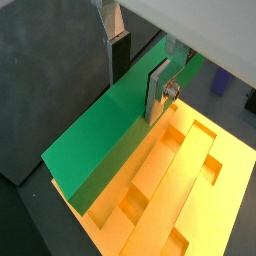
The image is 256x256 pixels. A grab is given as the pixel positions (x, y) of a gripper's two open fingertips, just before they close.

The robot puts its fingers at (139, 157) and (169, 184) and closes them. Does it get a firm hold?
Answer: Yes

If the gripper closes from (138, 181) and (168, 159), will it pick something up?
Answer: No

